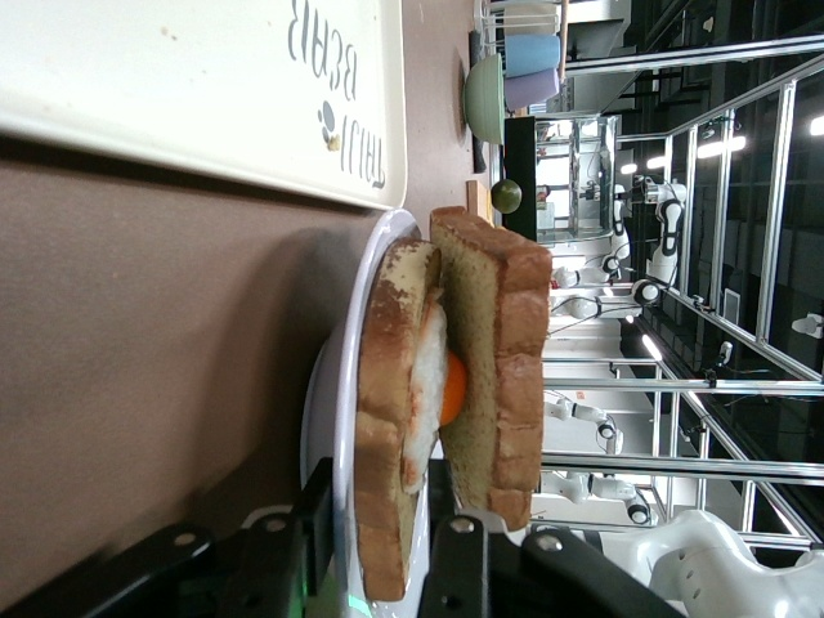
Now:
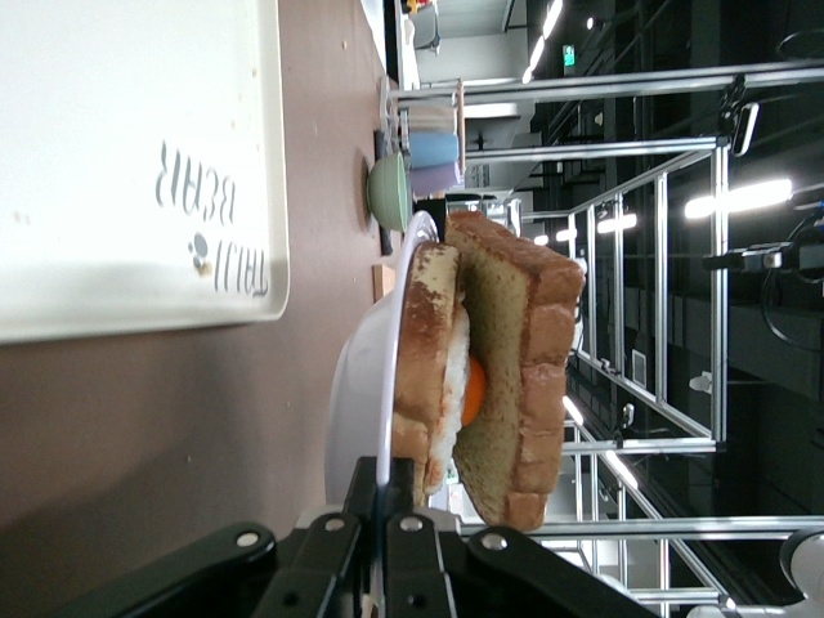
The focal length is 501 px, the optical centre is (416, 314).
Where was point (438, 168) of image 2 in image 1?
[536, 75]
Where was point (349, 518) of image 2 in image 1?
on the gripper
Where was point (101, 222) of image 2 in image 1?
[241, 61]
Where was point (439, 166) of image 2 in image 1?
[537, 74]
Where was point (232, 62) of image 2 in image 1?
out of view
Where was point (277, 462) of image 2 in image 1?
hidden
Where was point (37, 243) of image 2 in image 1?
[186, 69]
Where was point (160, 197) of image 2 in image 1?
[292, 49]
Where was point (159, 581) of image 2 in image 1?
on the gripper
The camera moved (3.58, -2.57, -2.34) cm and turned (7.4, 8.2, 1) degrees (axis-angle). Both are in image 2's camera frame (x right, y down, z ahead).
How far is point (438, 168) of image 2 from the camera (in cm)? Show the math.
Match in image 1: (536, 75)
Lens distortion: small
Corrected for the turn = (536, 75) rotated by (-7.4, -8.2, -1) degrees = (455, 153)
Shift in x = 455 - 438 = 17 px
Pixels from centre = 455 - 416 = 39 px
Depth = (focal length * move right - pixels from centre * move ahead) / shift = (501 * 3.58 - 39 * (-2.34)) / 17 = (1793.58 - (-91.26)) / 17 = 1884.84 / 17 = 110.9 cm
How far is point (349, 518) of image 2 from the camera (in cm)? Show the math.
Match in image 1: it moves with the camera, so can't triangulate
Depth by eye: about 12.3 cm
